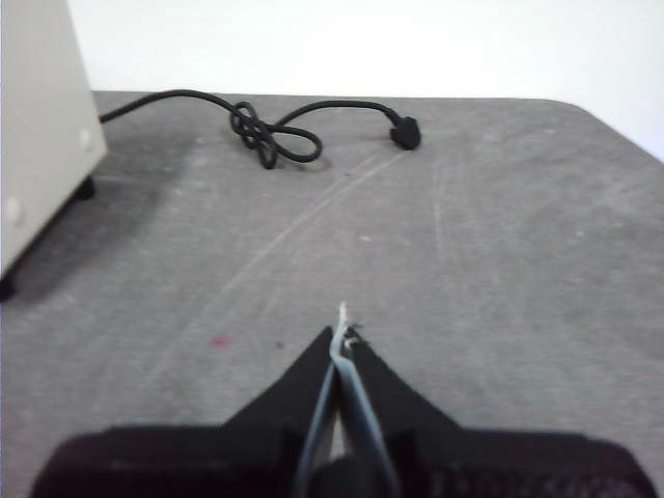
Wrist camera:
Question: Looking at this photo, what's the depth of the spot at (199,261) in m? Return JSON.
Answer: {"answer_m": 0.352}

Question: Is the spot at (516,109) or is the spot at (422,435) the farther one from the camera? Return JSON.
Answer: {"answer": "spot at (516,109)"}

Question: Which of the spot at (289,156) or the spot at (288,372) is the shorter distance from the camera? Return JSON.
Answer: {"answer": "spot at (288,372)"}

